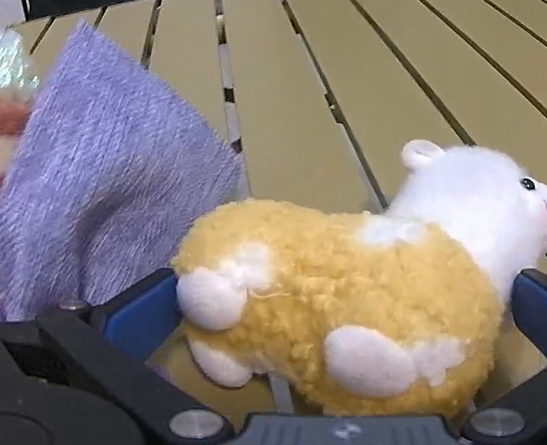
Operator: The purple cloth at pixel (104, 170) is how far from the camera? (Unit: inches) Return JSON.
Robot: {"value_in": 5.8}
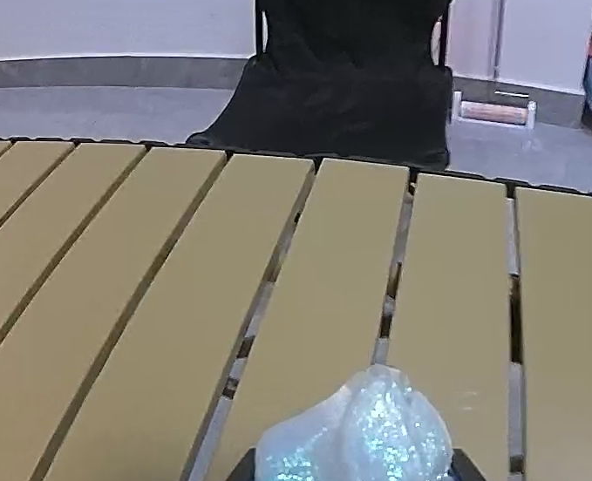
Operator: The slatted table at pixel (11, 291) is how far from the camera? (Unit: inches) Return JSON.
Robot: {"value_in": 12.5}
